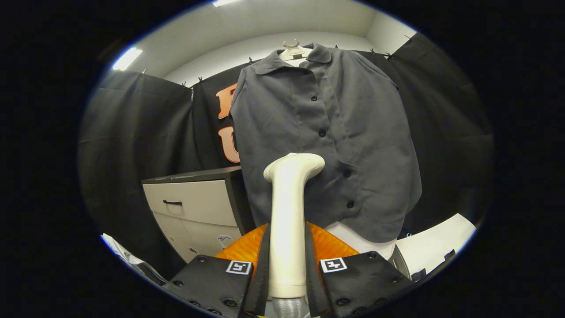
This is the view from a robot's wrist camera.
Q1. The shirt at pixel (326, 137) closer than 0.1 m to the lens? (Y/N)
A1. N

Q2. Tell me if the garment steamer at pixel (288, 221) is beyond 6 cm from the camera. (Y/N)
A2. Y

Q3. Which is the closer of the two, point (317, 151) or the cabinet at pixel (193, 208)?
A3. point (317, 151)

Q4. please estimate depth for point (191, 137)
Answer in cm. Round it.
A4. 112

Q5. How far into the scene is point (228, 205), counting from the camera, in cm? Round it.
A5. 36

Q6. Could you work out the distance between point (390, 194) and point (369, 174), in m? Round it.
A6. 0.08

